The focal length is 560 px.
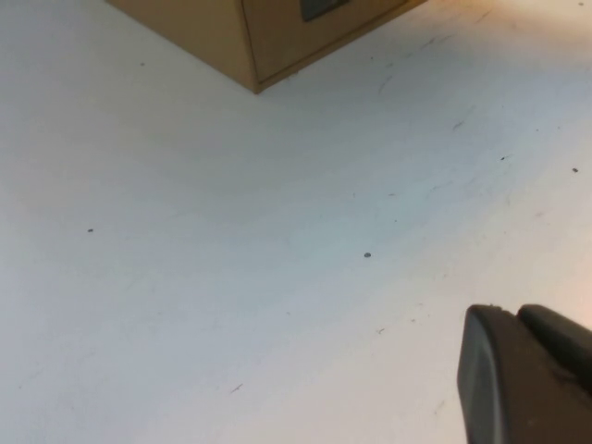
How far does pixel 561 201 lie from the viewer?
0.913 ft

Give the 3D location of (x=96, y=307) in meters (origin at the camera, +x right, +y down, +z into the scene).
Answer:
(-0.097, 0.039, 0.274)

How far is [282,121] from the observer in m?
0.356

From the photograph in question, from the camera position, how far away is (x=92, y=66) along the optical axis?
0.441 m

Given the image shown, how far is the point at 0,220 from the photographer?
329 millimetres

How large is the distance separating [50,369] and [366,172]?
7.30 inches

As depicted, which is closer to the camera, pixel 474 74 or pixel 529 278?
pixel 529 278

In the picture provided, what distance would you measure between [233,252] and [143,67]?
0.211 metres

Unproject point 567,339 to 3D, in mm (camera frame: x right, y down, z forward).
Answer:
(47, 20, 100)

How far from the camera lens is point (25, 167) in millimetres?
361

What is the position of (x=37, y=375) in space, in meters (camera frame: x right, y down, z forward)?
(-0.116, 0.066, 0.252)

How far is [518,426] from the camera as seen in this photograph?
0.076 meters

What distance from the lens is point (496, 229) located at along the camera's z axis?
0.272 meters

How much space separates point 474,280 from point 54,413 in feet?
0.623

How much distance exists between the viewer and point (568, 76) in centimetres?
34.3

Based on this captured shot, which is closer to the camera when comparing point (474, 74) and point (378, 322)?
point (378, 322)

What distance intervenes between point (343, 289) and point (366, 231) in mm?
37

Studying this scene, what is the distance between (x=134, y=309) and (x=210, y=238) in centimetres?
5.3

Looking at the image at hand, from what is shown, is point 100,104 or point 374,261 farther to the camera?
point 100,104

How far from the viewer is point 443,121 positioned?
332 millimetres

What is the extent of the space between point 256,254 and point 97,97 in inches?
8.10
